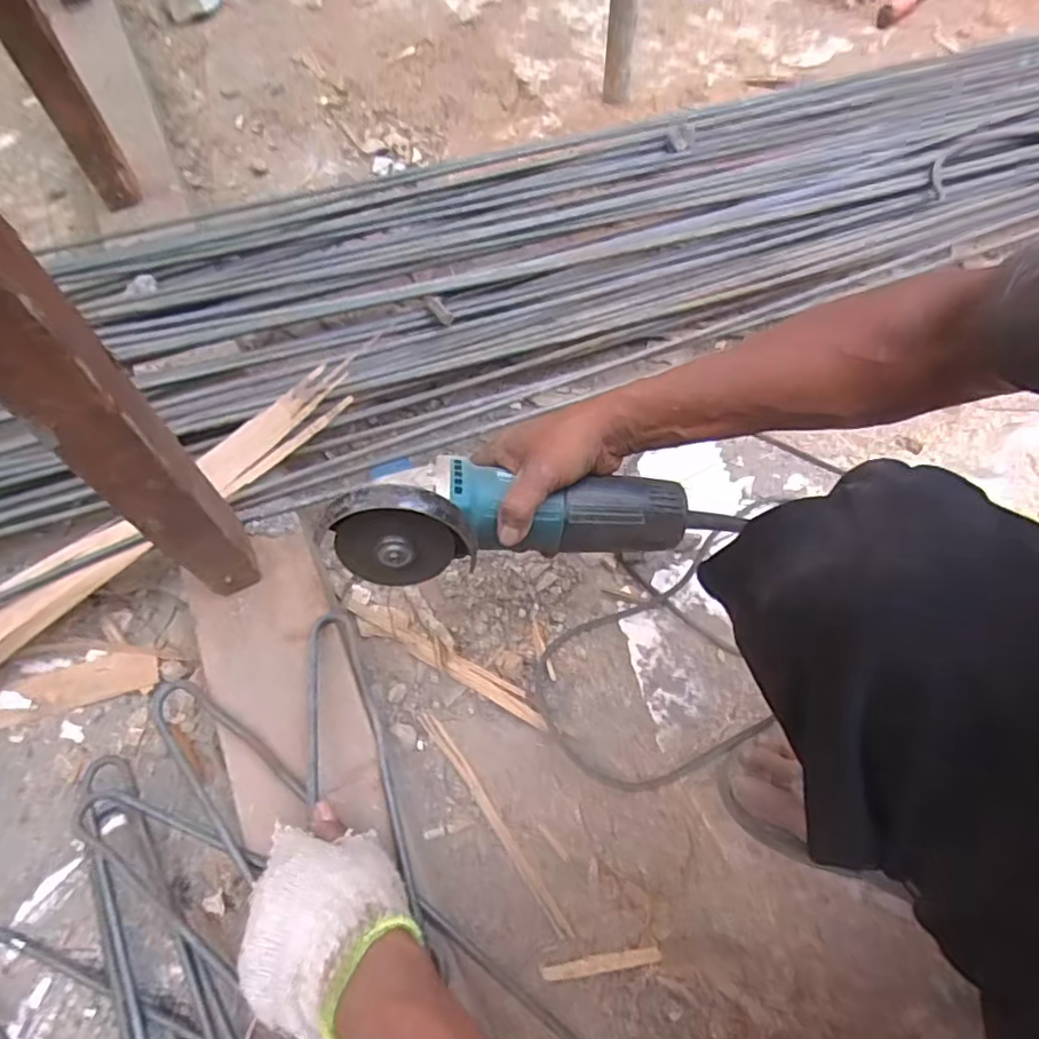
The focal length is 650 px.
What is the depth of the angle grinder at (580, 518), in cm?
48.7
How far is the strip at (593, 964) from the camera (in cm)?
50.1
